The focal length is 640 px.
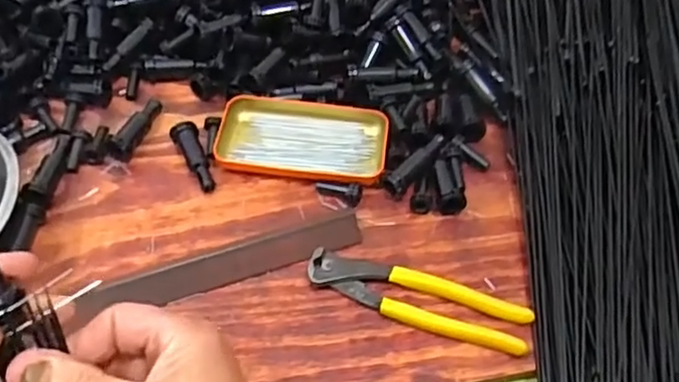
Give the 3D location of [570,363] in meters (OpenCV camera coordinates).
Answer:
(0.160, 0.120, 0.441)

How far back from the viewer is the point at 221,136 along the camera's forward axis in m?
0.56

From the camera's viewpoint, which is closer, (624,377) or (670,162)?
(624,377)

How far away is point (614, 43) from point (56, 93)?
1.699ft

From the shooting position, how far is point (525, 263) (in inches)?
19.54

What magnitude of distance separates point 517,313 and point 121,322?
288mm

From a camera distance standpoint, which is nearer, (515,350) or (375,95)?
(515,350)

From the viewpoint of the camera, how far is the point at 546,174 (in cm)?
51.8

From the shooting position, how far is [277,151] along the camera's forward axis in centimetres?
56.5

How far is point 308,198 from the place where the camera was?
0.54 m

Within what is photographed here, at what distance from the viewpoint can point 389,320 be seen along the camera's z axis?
1.539 feet

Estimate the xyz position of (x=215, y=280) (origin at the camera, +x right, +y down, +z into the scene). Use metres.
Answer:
(-0.095, 0.068, 0.485)

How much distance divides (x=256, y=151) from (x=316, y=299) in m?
0.16

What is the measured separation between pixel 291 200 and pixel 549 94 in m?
0.24

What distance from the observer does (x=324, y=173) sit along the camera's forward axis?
553 millimetres

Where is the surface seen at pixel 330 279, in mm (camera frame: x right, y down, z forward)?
(-7, 67, 480)

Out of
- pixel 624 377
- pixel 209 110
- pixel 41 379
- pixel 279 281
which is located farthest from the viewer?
pixel 209 110

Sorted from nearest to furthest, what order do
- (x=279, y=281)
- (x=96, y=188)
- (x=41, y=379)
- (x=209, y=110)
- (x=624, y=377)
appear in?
(x=41, y=379), (x=624, y=377), (x=279, y=281), (x=96, y=188), (x=209, y=110)

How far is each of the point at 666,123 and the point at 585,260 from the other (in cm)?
14.8

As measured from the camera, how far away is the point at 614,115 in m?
0.54

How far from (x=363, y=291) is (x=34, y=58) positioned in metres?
0.38

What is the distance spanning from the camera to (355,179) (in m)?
0.54
